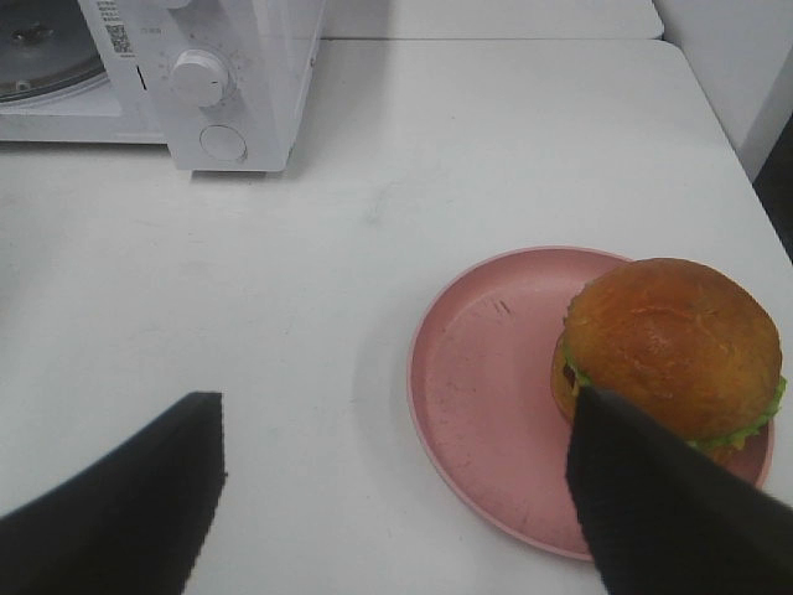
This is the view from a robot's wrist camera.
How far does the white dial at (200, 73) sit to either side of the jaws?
left: 13.0 cm
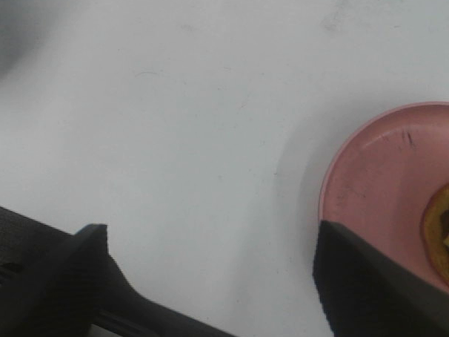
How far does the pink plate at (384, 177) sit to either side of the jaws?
right: 15.5 cm
